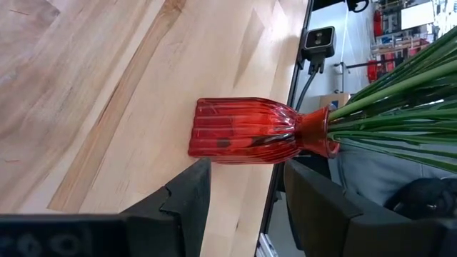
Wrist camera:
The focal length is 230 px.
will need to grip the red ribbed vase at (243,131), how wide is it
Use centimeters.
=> 5.0 cm
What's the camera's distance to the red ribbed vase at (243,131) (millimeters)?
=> 174 mm
